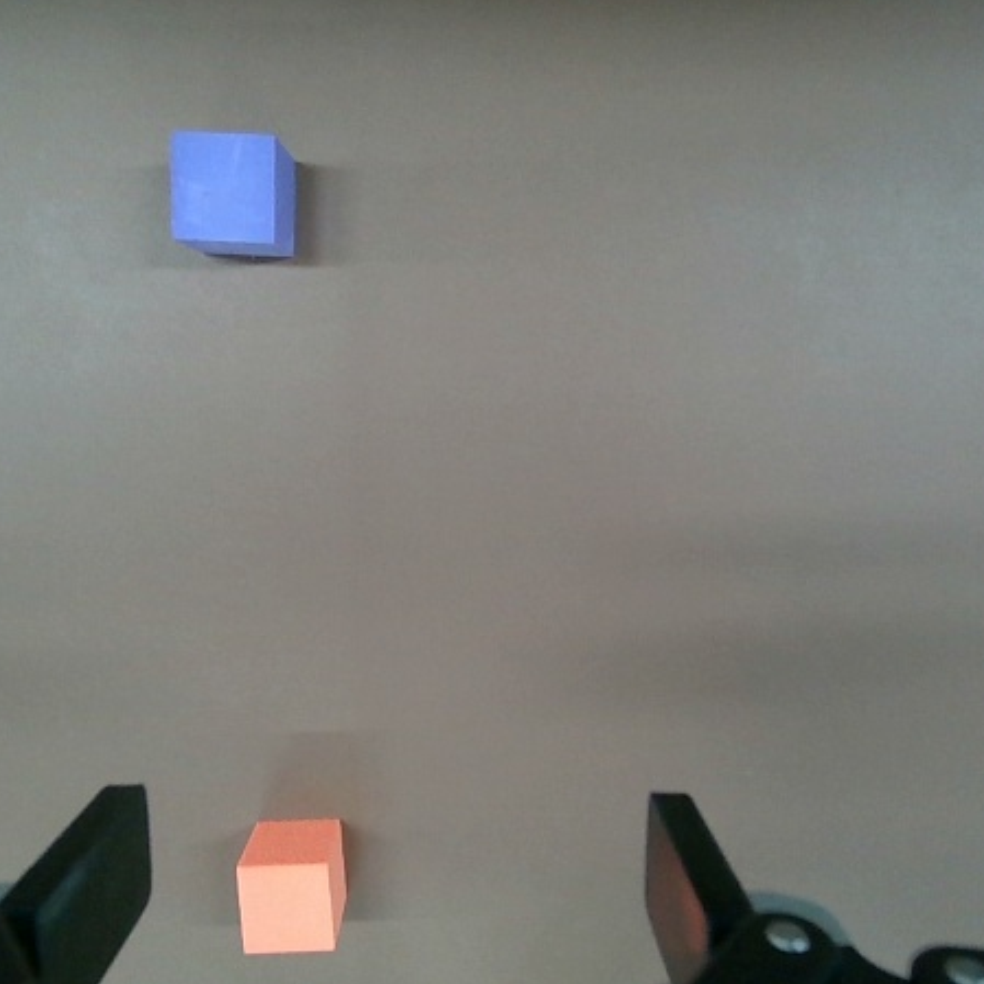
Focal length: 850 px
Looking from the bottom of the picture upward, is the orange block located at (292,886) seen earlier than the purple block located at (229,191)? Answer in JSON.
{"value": "yes"}
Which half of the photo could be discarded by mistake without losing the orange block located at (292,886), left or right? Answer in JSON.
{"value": "right"}
